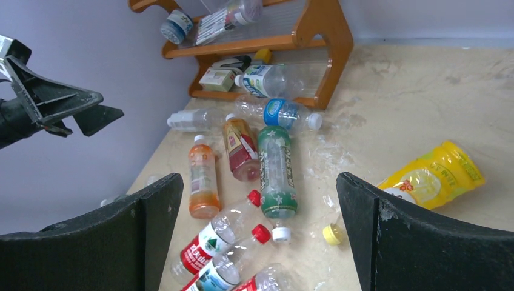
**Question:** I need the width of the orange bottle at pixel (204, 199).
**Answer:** 55mm or so.

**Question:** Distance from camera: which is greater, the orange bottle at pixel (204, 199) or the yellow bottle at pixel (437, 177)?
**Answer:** Looks like the orange bottle.

